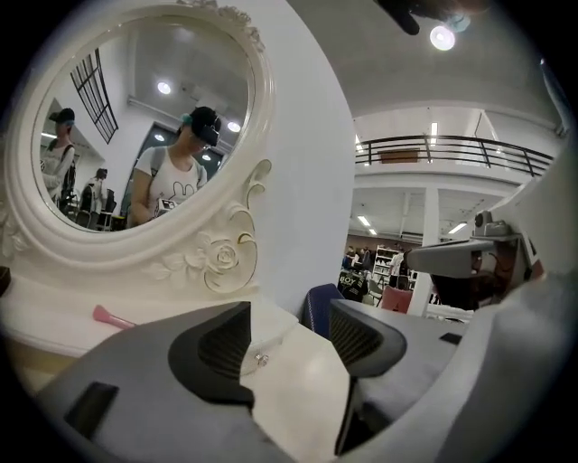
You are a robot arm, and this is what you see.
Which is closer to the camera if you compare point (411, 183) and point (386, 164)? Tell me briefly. Should be point (411, 183).
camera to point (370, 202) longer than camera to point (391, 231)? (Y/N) N
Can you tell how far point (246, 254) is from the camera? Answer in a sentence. It's roughly 29 centimetres from the lens.
